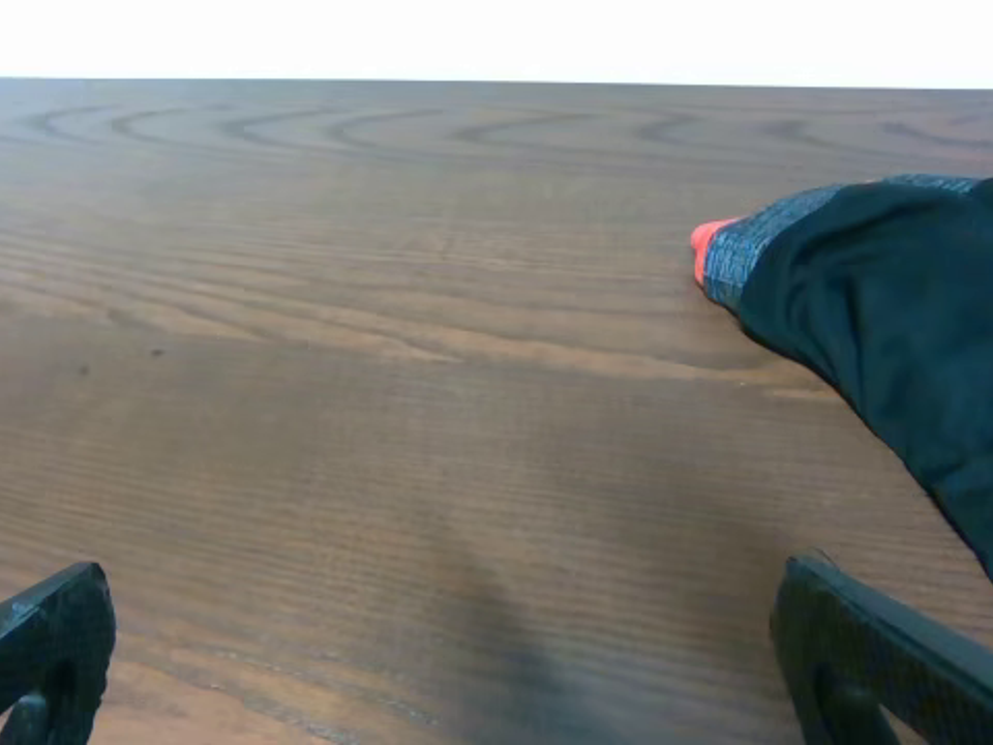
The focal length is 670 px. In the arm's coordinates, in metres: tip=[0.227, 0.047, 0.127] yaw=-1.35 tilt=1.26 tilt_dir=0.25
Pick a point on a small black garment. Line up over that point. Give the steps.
Small black garment: pixel (923, 290)
Where the gripper would land: below the image
Offset right in the image ≈ 0.198 m
Offset up in the image ≈ 0.186 m
Image right, in the arm's axes = (cos(yaw), sin(yaw)) = (cos(-1.35), sin(-1.35)) = (0.219, -0.976)
Image up, in the arm's axes = (-sin(yaw), cos(yaw)) = (0.976, 0.219)
Move = offset right * image right + offset up * image up = 0.198 * (0.219, -0.976) + 0.186 * (0.976, 0.219) = (0.225, -0.153) m
Goal = tip + move = (0.227, 0.047) + (0.225, -0.153) = (0.452, -0.106) m
Length of the move = sqrt(0.225^2 + (-0.153)^2) = 0.272 m
Lined up to begin with (within 0.02 m)? 0.272 >= 0.02, so no
